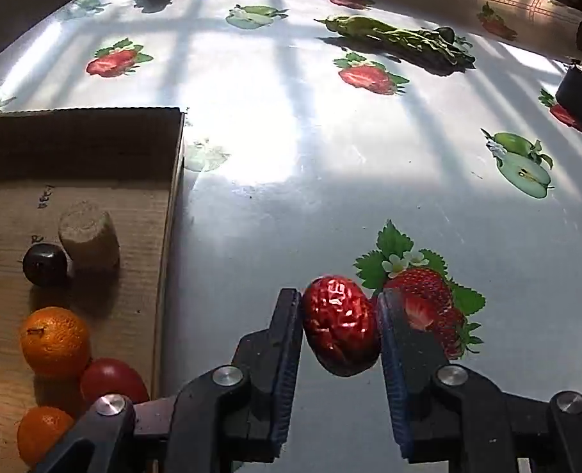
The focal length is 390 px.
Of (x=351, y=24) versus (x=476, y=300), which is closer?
(x=476, y=300)

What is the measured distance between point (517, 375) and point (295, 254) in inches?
5.76

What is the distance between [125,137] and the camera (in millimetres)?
252

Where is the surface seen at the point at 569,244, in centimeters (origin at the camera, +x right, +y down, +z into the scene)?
(21.2, 1.1, 24.8)

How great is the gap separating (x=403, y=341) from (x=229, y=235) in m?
0.156

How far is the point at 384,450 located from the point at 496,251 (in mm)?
153

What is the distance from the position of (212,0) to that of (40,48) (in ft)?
0.835

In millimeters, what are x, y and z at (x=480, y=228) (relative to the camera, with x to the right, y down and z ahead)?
(131, -3, 251)

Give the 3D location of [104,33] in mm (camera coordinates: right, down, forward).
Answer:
(-237, -238, 398)

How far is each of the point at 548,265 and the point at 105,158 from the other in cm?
32.3

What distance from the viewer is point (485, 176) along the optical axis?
0.286 meters

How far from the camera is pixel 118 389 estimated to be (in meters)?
0.143

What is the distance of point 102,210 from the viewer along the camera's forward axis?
19.3 centimetres

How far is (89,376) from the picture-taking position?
0.144 meters

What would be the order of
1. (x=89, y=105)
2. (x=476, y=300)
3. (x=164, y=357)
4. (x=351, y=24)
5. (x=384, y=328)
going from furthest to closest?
(x=351, y=24)
(x=89, y=105)
(x=476, y=300)
(x=164, y=357)
(x=384, y=328)

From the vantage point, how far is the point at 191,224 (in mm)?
235

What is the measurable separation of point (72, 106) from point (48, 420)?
273mm

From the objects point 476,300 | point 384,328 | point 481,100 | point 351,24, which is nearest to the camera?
point 384,328

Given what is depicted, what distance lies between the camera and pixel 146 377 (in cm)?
17.2

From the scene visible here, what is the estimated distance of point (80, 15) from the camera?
16.57 inches

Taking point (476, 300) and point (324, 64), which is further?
point (324, 64)

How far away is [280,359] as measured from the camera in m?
0.089
